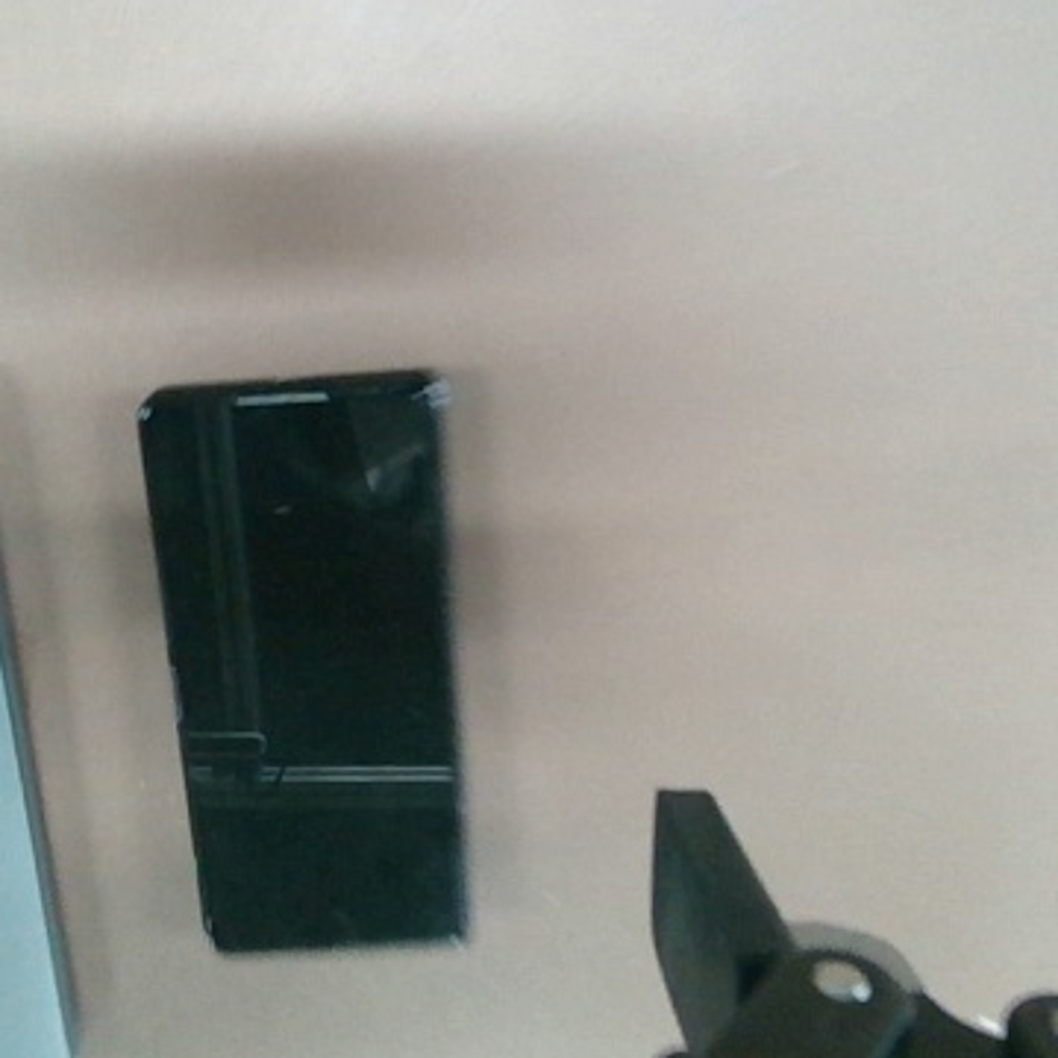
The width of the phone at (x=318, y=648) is 7 centimetres.
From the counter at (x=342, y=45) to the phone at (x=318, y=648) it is 14 centimetres.
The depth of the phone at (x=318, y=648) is 28 centimetres.
